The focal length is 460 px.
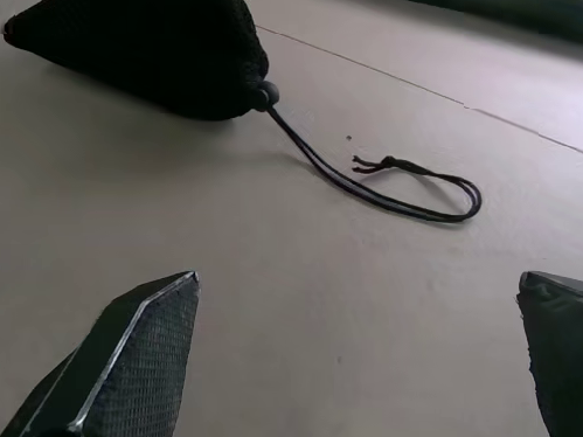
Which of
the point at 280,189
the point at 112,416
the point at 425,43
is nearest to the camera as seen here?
the point at 112,416

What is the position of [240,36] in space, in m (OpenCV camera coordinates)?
(-0.027, -0.097, 0.254)

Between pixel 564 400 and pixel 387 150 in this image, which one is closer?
pixel 564 400

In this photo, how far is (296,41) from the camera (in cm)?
36.5

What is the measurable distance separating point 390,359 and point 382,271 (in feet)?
0.150

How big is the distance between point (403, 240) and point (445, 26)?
11.65 inches

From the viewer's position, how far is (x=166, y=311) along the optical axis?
0.275 feet

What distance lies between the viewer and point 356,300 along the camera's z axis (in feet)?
0.616

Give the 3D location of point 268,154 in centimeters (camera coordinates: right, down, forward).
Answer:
(-1.3, -3.4, 25.7)

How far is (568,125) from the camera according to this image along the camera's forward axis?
0.329 metres

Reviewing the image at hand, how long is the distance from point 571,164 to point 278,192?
0.196 meters

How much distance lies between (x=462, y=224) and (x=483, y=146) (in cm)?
8.4

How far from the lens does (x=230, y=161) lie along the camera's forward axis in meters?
0.251

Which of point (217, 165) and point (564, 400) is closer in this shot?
point (564, 400)

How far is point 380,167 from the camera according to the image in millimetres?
255

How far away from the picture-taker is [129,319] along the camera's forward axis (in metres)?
0.072

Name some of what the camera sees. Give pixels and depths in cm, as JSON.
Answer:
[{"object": "pouch", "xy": [140, 35], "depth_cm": 26.4}]

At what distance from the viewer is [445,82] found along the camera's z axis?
352mm
